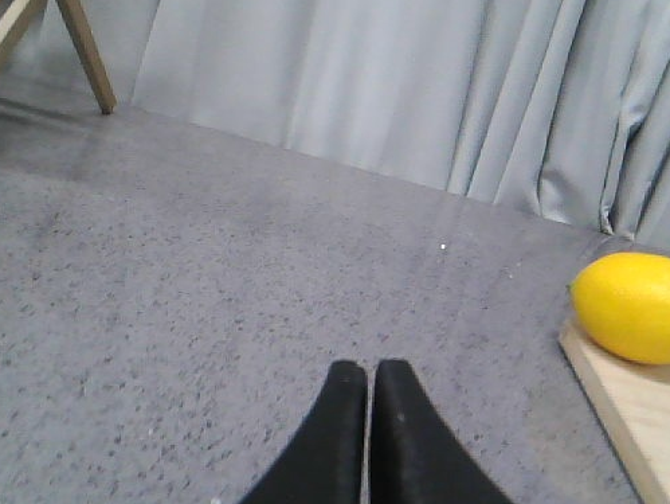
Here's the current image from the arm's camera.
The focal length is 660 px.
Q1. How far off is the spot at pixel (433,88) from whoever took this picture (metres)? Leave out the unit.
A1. 0.748

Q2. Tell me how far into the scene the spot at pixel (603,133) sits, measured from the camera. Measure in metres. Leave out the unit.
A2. 0.733

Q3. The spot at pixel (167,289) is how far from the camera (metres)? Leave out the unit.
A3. 0.400

